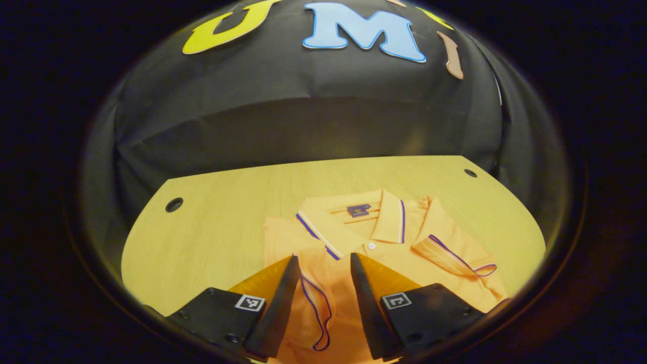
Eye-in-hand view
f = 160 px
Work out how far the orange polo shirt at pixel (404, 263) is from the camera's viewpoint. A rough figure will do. 174 mm
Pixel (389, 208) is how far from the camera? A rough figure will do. 252 mm
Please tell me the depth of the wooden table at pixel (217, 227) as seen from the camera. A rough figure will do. 227 mm
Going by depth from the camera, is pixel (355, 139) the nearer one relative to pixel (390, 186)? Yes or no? no
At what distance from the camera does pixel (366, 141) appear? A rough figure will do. 448 mm
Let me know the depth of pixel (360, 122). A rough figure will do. 408 mm
